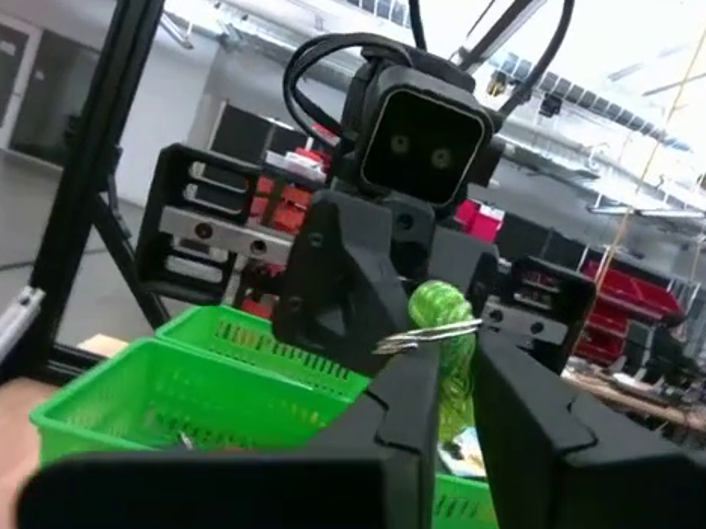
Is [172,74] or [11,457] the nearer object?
[11,457]

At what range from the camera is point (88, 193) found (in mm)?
592

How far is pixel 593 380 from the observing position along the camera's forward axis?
2.327 metres

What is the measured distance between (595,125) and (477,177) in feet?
15.467

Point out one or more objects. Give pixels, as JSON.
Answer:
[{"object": "metal ring", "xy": [444, 329]}]

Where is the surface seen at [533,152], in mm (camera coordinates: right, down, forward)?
(1724, -1065, 4445)

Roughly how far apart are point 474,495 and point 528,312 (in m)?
0.119

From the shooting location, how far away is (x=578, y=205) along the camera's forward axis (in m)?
4.657

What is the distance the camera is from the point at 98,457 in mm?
36

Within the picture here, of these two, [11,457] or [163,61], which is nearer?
[11,457]

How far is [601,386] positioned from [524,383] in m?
2.567

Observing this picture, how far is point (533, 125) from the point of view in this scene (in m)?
4.245

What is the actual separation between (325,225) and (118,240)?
1.670 feet

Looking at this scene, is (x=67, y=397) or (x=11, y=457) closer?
(x=67, y=397)

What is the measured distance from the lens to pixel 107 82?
577mm

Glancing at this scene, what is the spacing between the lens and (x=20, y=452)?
0.490 meters

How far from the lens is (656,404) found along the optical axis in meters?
2.229

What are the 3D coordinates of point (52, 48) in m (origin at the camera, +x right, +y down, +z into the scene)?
(-2.615, -1.894, 4.518)
